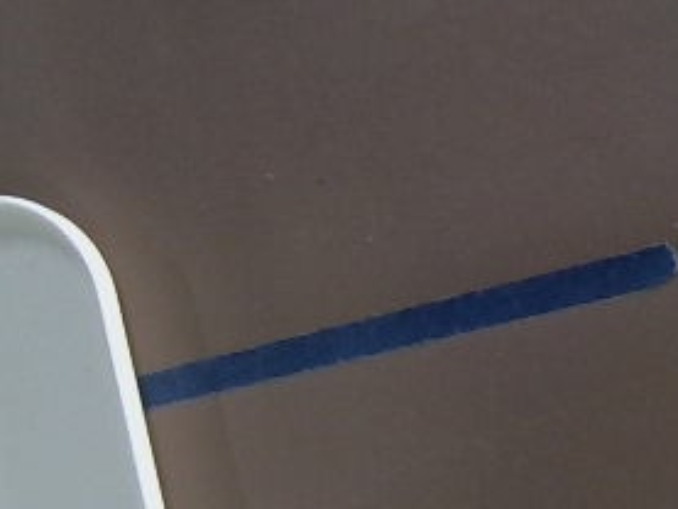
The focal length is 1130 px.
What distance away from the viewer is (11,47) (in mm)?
342

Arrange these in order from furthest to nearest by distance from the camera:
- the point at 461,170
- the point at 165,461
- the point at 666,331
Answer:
the point at 165,461 > the point at 461,170 > the point at 666,331

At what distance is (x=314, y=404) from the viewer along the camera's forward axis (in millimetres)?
306

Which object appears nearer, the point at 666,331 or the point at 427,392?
the point at 666,331

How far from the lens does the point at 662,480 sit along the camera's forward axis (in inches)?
10.76

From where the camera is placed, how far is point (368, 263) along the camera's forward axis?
0.302 m

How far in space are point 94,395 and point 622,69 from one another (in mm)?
170

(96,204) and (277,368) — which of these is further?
(96,204)

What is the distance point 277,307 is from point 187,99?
0.207ft

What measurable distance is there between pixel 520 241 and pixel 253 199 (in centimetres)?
7.5

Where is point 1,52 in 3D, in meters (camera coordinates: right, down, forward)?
(-0.095, -0.057, 0.343)

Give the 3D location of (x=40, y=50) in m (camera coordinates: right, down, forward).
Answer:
(-0.083, -0.058, 0.339)

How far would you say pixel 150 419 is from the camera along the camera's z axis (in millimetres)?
323

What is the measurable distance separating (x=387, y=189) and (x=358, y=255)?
0.063 ft

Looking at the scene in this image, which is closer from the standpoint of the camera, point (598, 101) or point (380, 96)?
point (598, 101)

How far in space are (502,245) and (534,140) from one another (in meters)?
0.028

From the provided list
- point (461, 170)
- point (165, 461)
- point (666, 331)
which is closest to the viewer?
point (666, 331)

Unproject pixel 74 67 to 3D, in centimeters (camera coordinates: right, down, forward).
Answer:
(-7.3, -5.2, 33.5)

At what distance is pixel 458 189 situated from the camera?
29.4 centimetres

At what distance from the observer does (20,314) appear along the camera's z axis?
13.25 inches

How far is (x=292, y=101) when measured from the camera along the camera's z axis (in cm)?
31.1

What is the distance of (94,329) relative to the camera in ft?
1.078
